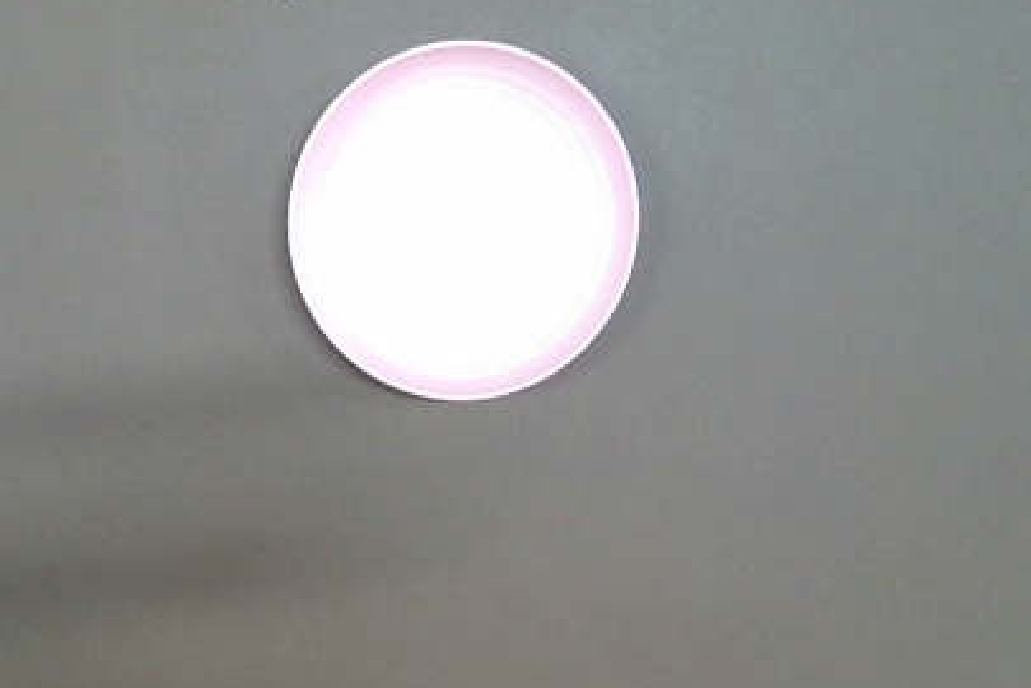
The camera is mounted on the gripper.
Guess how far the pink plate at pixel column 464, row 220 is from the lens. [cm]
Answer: It's 56.6 centimetres away.
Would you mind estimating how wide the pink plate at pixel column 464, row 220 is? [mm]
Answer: Roughly 198 millimetres.
